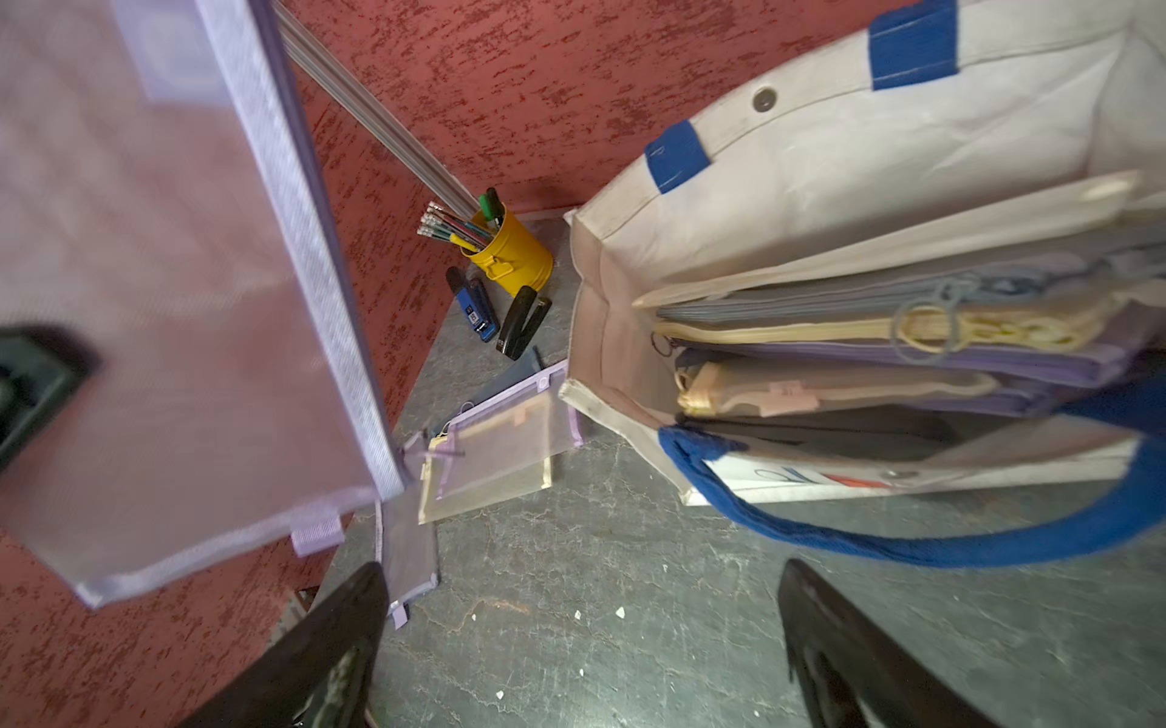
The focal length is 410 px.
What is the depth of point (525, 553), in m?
0.476
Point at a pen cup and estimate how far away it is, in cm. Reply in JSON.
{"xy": [516, 261], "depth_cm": 61.1}
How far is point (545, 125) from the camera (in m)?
0.585
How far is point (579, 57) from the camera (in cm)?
47.0
